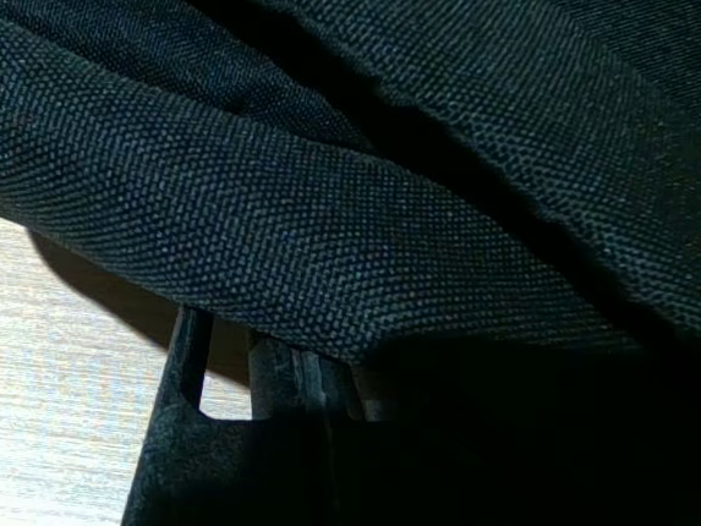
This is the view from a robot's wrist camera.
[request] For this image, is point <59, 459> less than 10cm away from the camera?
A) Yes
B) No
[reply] B
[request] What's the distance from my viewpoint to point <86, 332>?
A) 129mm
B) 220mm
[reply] B
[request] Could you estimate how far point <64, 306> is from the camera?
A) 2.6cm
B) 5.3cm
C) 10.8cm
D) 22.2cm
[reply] D
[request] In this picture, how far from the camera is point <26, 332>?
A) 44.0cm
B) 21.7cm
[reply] B
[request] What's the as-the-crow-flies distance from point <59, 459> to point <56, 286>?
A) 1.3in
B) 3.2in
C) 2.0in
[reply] C
